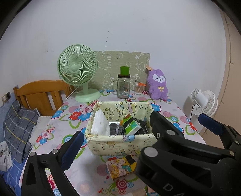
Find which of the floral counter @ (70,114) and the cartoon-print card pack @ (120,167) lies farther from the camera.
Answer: floral counter
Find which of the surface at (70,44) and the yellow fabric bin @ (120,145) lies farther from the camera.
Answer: surface at (70,44)
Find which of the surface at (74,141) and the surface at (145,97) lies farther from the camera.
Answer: surface at (145,97)
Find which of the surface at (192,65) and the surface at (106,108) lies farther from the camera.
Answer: surface at (192,65)
